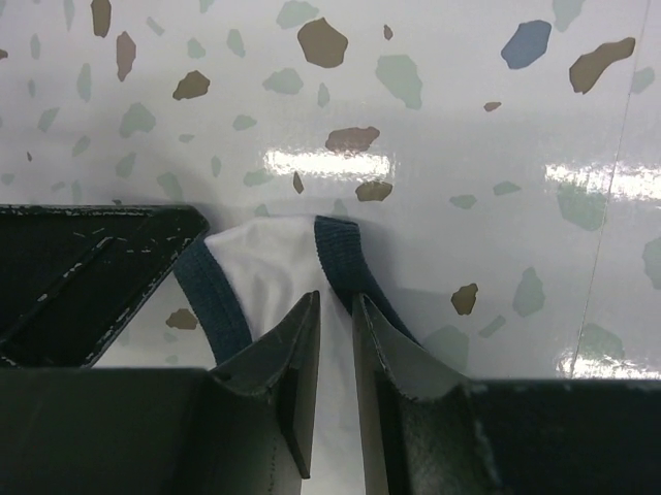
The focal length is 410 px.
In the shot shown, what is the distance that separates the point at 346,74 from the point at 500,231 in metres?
0.080

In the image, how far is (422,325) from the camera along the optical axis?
15.5cm

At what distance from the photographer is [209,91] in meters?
0.171

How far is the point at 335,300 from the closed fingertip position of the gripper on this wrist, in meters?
0.010

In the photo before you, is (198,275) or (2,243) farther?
(198,275)

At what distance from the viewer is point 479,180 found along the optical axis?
14.0cm

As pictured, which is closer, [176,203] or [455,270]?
[455,270]

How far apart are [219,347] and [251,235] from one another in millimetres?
56

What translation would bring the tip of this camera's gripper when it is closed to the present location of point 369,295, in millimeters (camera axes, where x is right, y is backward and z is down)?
(13, -6, -2)

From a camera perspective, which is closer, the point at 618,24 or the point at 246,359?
the point at 246,359

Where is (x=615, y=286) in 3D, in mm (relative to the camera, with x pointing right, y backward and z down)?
(90, -131, 11)

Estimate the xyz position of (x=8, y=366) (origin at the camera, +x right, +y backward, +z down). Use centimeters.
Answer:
(-9.4, -11.4, 3.2)

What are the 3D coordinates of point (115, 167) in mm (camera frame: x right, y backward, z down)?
(-109, -196, -42)

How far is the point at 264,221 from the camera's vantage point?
160mm

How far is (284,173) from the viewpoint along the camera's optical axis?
6.50 inches

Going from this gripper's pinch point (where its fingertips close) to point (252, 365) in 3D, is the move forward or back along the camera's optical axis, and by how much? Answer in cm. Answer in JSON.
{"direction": "back", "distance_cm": 6.9}

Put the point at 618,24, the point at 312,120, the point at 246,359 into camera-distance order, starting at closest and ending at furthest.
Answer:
the point at 246,359 → the point at 618,24 → the point at 312,120

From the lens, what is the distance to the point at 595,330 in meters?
0.135

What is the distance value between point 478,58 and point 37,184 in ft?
0.743

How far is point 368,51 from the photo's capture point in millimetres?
146

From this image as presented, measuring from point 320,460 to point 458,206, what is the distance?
0.411 ft

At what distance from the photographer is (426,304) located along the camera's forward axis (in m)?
0.153

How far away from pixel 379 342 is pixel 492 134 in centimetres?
8.5

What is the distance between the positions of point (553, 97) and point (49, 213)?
16.6 centimetres

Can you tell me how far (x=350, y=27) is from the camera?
0.482 ft

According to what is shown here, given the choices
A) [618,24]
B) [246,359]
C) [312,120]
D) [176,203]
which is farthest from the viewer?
[176,203]

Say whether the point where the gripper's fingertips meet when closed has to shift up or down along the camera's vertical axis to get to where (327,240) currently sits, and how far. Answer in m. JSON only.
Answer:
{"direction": "up", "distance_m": 0.023}
